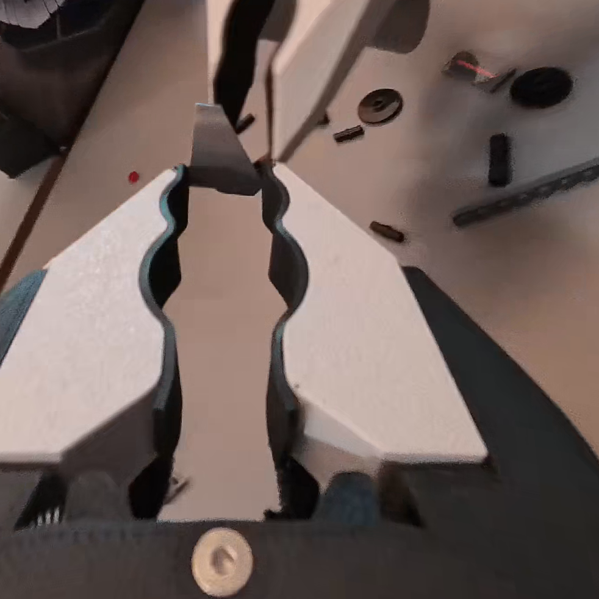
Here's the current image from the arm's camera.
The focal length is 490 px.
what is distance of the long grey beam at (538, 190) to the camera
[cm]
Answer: The depth is 21.4cm.
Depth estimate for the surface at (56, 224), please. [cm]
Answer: 35.7cm from the camera.
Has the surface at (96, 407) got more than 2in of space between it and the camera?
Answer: yes
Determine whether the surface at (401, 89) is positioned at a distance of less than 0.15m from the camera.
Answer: no
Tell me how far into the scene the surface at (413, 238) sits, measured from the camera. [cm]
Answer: Its depth is about 23.4cm.
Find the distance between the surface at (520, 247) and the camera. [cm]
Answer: I'd say 21.5cm.
